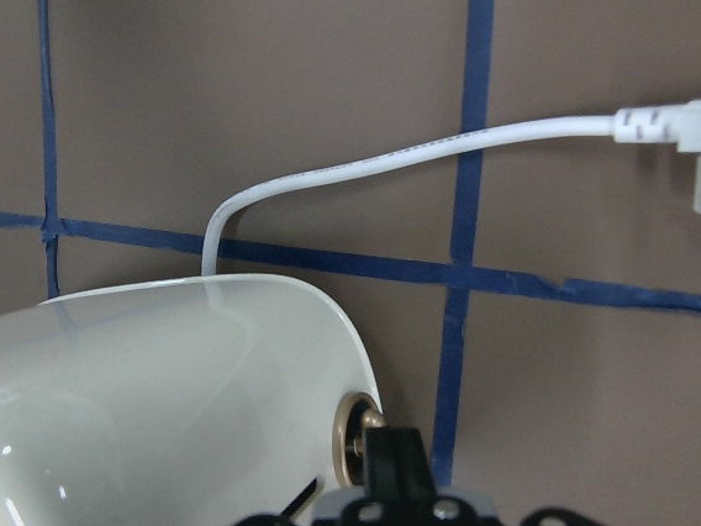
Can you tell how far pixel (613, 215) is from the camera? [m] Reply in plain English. 0.211 metres or so.
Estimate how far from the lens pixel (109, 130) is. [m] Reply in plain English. Depth: 0.301 metres.
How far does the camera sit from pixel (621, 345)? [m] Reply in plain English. It's roughly 0.217 metres from the lens.
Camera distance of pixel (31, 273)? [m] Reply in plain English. Roughly 0.341 metres from the viewpoint.
